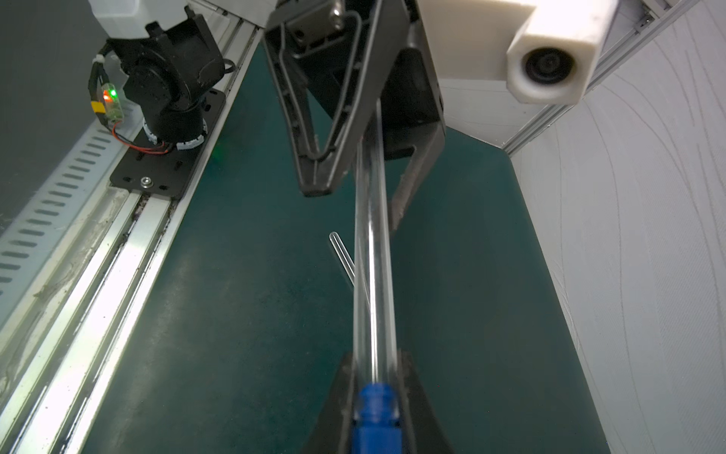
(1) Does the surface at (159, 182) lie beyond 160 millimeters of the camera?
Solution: yes
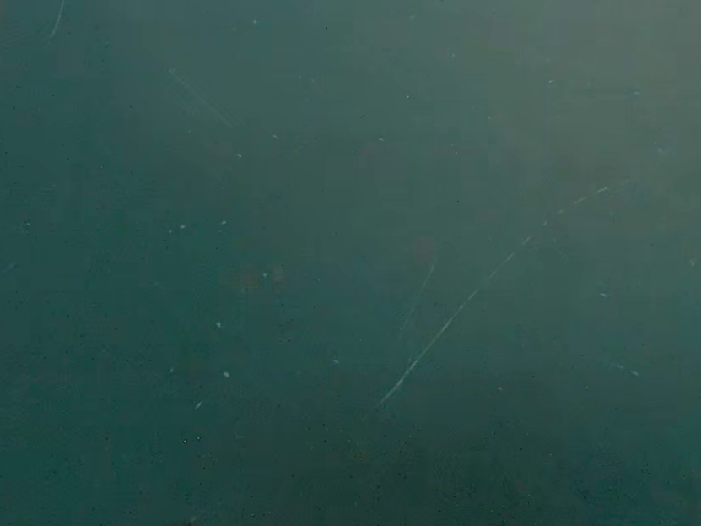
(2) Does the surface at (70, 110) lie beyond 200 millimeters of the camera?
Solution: yes
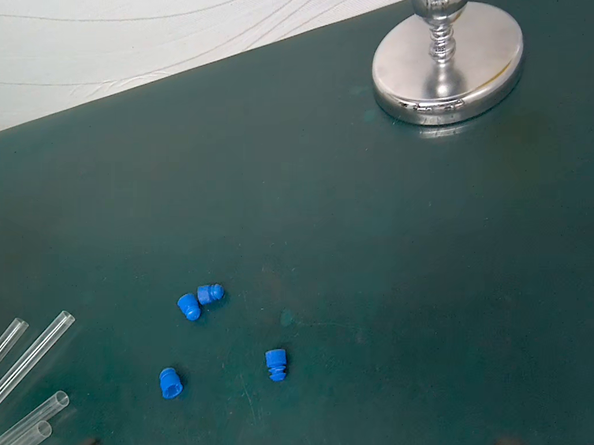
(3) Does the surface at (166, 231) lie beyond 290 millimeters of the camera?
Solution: yes
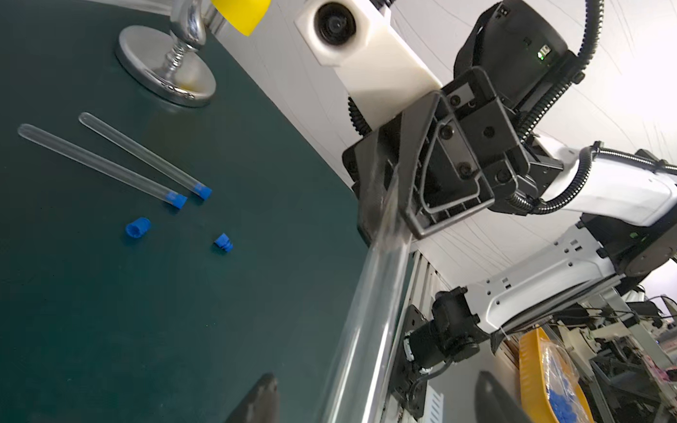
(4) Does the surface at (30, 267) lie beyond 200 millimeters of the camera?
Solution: yes
